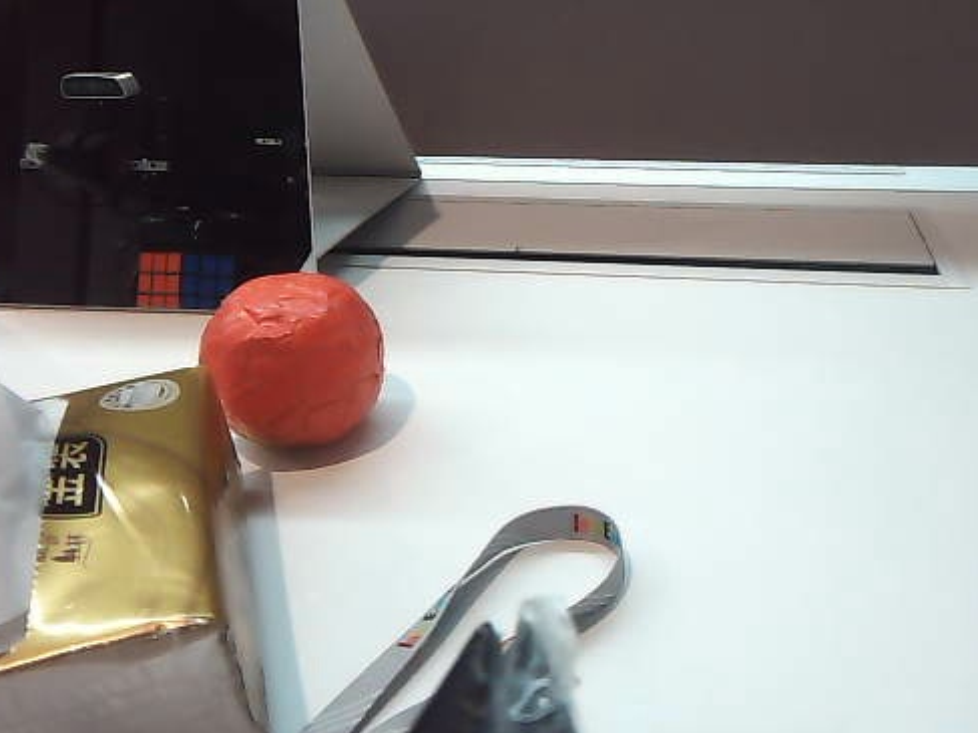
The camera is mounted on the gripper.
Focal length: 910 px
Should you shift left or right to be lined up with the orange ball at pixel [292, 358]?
Easy: left.
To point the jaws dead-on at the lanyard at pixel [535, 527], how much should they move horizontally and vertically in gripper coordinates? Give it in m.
Go 0.018m to the left and 0.174m down.
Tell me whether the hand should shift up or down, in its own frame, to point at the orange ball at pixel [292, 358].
You'd move down.
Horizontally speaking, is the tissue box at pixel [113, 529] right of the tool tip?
No.
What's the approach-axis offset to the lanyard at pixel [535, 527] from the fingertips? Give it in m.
0.181m along the approach axis.
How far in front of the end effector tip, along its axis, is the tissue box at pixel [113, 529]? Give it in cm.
11.7cm along the approach axis.
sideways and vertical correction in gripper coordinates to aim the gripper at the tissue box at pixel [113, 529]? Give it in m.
You'd move 0.127m to the left and 0.109m down.
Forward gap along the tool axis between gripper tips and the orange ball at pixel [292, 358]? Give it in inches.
Looks like 8.7in.
